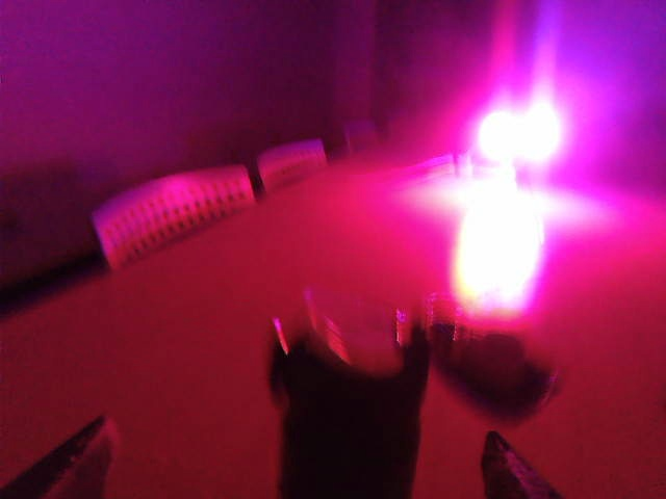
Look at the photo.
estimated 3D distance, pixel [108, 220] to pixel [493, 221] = 34.5 inches
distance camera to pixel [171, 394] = 19.5 inches
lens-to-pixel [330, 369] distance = 7.7 inches
